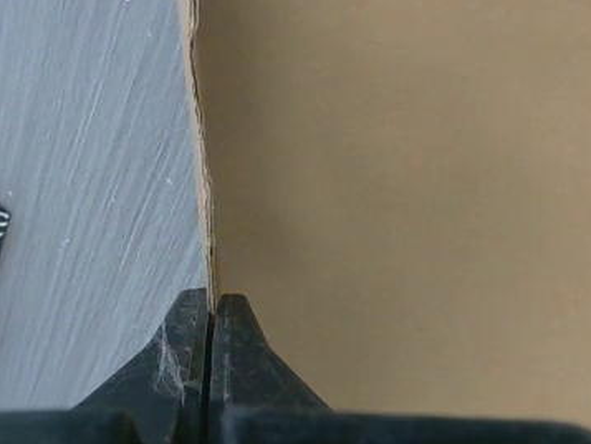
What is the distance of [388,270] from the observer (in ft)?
0.72

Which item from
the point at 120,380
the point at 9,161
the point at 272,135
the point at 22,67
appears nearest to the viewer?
the point at 120,380

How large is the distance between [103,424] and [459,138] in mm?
204

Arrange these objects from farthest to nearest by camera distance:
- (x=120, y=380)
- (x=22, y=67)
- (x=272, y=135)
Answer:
1. (x=22, y=67)
2. (x=272, y=135)
3. (x=120, y=380)

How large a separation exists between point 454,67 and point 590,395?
0.13 metres

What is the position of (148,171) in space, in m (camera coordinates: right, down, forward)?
(-0.093, -0.032, 0.403)

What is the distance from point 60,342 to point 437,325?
369 millimetres

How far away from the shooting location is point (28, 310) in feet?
1.70

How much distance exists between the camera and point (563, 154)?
240 millimetres

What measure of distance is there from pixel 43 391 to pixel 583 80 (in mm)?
476

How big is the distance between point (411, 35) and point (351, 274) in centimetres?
8.0

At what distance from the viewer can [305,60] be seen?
0.21 metres

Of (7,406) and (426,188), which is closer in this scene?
(426,188)

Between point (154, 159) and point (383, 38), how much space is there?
8.56 inches

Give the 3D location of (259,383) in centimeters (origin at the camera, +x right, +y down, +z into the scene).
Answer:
(-0.5, 2.2, 9.0)

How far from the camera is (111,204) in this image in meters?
0.43

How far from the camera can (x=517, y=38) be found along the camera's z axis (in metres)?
0.23

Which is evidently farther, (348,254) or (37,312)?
(37,312)

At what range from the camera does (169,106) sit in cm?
38.0

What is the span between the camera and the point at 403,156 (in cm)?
22.0

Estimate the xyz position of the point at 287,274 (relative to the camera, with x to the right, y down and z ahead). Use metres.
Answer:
(-0.003, 0.016, 0.204)

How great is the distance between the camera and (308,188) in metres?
0.21
